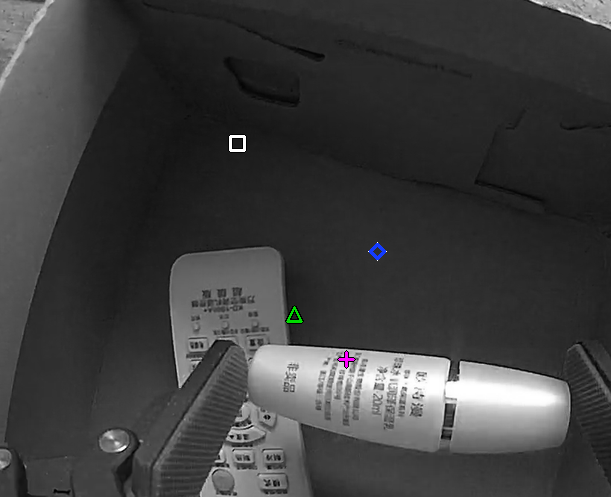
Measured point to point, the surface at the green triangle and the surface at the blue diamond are 43 millimeters apart.
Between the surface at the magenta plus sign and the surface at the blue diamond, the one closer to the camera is the surface at the magenta plus sign.
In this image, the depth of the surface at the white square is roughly 205 millimeters.
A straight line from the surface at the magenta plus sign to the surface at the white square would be 122 millimeters long.
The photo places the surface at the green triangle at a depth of 189 millimeters.
